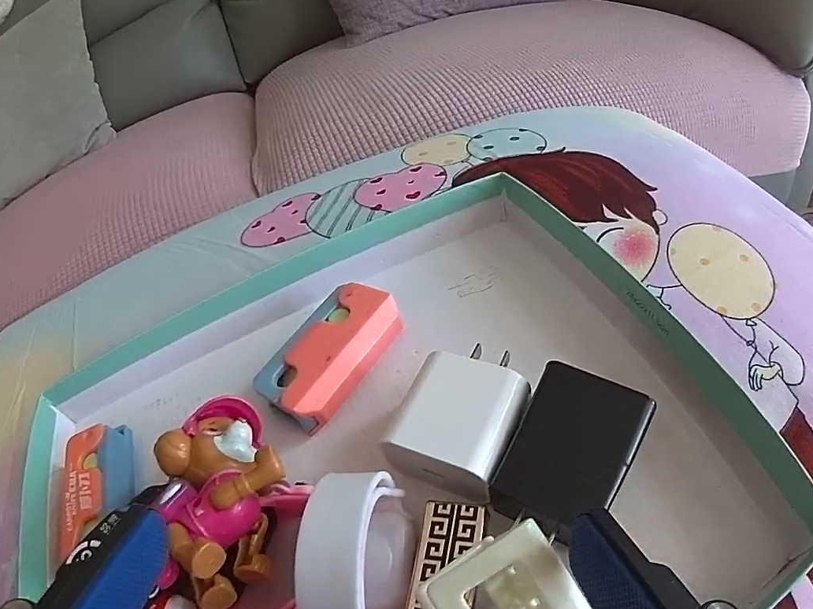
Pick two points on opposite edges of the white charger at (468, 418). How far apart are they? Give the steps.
Actual size ≈ 3.9 cm
Endpoints: (407, 394), (511, 436)
Size in pixels = √((511 - 407)² + (436 - 394)²) = 112 px
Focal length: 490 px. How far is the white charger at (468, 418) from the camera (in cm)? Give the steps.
Distance = focal length × actual size / size in pixels = 490 × 3.9 / 112 = 17.1 cm
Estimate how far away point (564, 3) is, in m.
0.609
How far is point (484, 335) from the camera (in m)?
0.214
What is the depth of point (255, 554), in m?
0.144
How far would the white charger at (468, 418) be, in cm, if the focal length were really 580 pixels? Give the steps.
Distance = focal length × actual size / size in pixels = 580 × 3.9 / 112 = 20.2 cm
